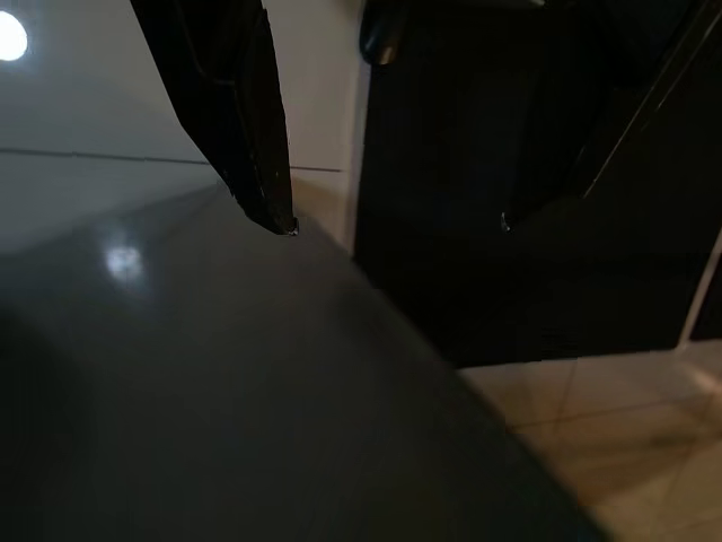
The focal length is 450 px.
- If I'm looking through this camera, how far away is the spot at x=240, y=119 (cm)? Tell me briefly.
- Roughly 7.2 cm.
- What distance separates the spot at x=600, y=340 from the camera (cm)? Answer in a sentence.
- Its depth is about 90.1 cm.
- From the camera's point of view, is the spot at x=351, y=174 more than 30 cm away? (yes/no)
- yes
